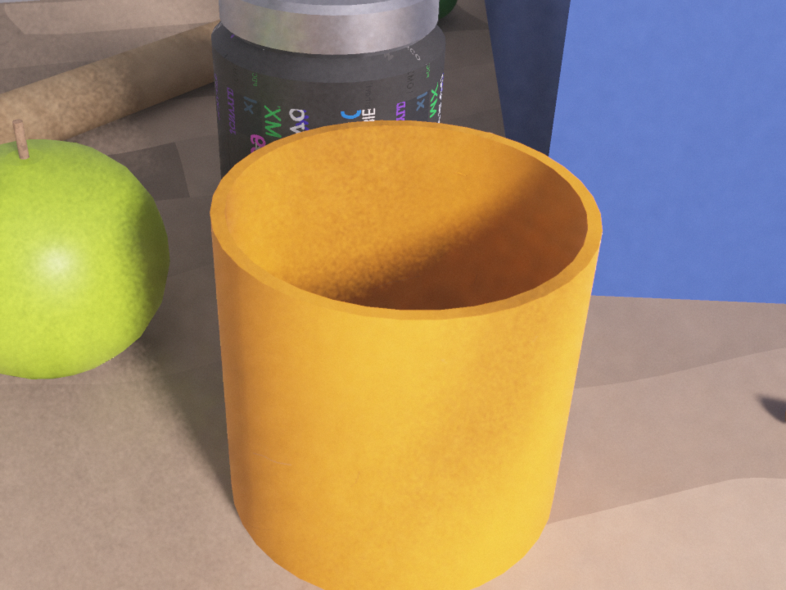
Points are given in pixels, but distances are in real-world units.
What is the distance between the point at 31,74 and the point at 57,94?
8.2 centimetres

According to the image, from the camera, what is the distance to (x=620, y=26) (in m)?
0.277

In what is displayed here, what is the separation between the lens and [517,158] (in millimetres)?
239

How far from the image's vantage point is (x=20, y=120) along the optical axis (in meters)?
0.255

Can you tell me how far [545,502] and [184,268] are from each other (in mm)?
154

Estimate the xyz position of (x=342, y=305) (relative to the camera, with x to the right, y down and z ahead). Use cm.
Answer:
(-0.9, 0.2, 18.4)

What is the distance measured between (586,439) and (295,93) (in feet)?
0.408

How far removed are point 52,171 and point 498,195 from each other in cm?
11.4

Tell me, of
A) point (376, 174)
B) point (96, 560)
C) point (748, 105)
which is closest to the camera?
point (96, 560)

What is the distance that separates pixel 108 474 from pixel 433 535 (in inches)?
3.59

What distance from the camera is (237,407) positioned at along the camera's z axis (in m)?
0.220

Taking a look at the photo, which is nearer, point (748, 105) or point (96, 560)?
point (96, 560)

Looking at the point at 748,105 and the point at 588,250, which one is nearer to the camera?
the point at 588,250

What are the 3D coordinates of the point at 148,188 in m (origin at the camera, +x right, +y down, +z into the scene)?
(-0.092, -0.040, 0.376)

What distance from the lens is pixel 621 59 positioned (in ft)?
0.927

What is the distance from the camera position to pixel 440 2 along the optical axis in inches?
20.25

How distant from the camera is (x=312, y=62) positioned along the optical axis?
277 mm

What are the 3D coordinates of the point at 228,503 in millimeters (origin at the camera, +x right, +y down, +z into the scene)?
(-41, 52, 249)

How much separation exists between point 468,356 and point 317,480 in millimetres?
46

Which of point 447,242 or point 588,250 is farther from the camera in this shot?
point 447,242

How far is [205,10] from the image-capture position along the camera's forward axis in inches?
21.03

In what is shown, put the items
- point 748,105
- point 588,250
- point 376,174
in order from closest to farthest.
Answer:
1. point 588,250
2. point 376,174
3. point 748,105

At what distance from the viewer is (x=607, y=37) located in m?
0.279
